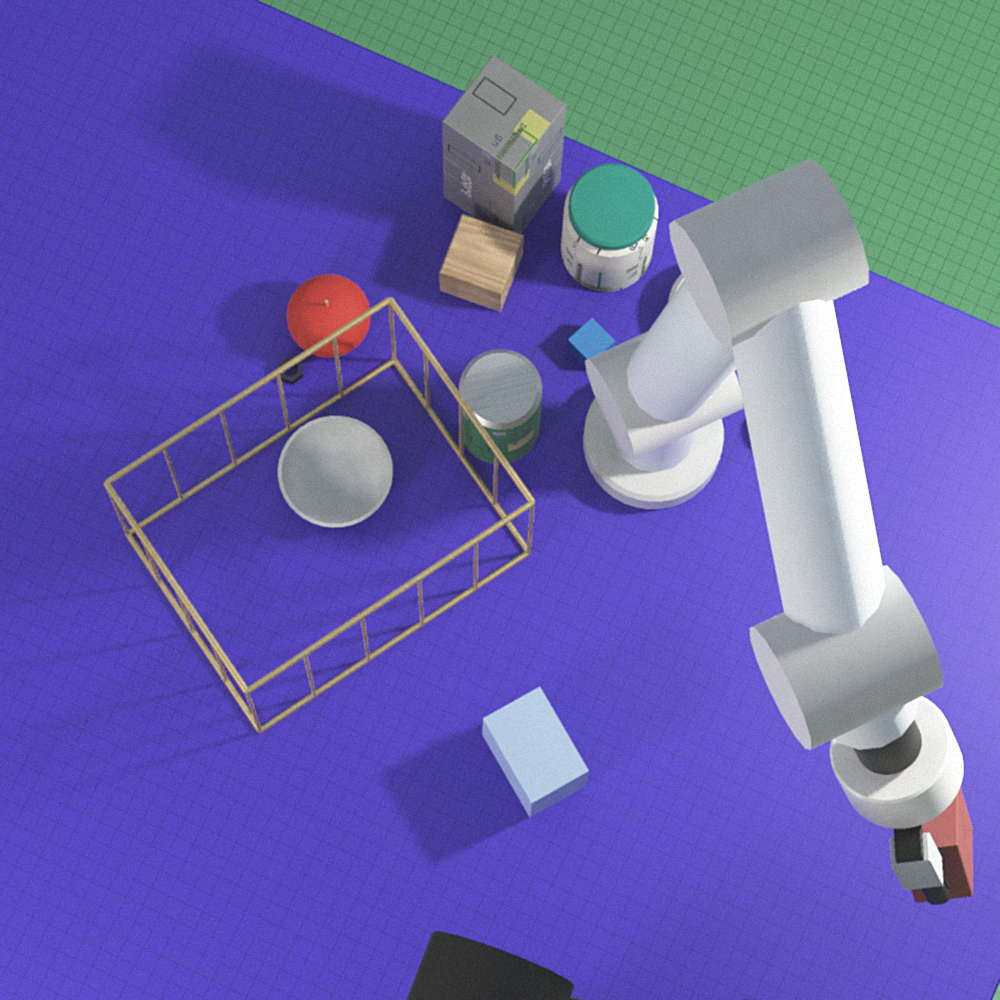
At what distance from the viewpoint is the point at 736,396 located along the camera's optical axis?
8.913 ft

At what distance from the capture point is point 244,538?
9.509ft

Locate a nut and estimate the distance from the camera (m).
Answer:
(291, 378), 2.919 m

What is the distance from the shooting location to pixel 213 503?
290.5 centimetres

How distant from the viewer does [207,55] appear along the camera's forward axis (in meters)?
2.995

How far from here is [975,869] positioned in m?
2.841

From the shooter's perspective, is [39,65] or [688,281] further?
[39,65]

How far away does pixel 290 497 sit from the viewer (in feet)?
9.454

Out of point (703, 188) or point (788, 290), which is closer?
point (788, 290)

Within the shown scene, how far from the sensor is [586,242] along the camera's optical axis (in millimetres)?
2844

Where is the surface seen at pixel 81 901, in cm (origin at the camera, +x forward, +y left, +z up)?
(282.8, 33.4, -32.1)

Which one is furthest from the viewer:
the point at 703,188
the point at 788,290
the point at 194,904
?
the point at 703,188

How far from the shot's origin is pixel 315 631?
2881 mm

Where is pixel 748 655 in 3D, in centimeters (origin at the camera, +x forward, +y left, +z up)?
(287.9, -20.2, -12.7)

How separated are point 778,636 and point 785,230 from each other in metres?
0.262

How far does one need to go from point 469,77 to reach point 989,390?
996 millimetres

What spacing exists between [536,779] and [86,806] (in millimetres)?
369

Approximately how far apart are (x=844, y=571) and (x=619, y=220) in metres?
0.696

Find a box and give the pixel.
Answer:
(503, 147)
